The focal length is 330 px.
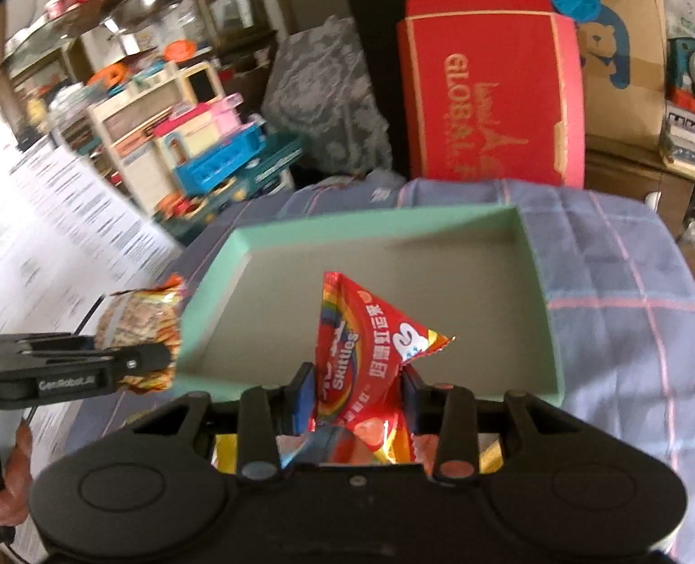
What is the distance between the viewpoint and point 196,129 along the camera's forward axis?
85.0 cm

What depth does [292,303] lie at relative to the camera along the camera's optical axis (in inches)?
16.01

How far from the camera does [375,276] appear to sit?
40.0cm

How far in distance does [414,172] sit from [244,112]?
0.76 m

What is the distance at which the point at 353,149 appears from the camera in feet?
3.33

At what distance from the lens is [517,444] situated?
6.1 cm

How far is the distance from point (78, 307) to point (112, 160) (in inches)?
18.25

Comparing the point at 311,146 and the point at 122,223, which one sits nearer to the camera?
the point at 122,223

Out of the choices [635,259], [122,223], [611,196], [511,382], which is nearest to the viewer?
[511,382]

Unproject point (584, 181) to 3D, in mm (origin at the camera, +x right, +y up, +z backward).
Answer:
(494, 214, -552)

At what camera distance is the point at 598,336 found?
0.26 meters

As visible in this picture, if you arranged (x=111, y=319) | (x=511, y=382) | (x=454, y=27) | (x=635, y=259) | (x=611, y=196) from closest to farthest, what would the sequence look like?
1. (x=111, y=319)
2. (x=511, y=382)
3. (x=635, y=259)
4. (x=611, y=196)
5. (x=454, y=27)

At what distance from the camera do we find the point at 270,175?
0.94 metres

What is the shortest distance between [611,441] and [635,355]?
0.29 meters

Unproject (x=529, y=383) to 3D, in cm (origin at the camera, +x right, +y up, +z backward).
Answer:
(16.0, -8.9, -25.5)

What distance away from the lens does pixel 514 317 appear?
0.31 metres

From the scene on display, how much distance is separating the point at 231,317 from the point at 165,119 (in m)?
0.73

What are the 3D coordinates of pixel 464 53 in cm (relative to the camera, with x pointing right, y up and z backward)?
(20.8, 41.5, -47.6)

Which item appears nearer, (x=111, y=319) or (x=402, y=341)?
(x=402, y=341)

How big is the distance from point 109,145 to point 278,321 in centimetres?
75.1

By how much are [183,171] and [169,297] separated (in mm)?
740

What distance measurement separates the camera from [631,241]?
1.098 ft

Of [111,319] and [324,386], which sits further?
[111,319]
